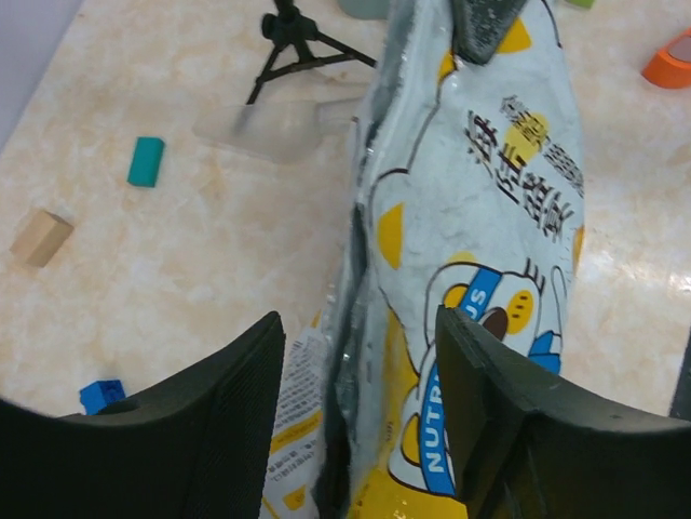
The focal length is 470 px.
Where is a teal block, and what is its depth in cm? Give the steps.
Pixel: (149, 146)
Edge pixels: (140, 186), (151, 137)
Size in pixels = sqrt((151 - 140)^2 + (186 - 137)^2) = 50 px
Real size ≈ 5.1 cm
Depth = focal length * real size / size in pixels = 470 * 5.1 / 50 = 47.9 cm
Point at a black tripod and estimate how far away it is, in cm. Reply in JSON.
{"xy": [288, 27], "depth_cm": 40.6}
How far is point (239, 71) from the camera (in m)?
0.49
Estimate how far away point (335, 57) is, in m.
0.44
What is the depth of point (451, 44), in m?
0.17
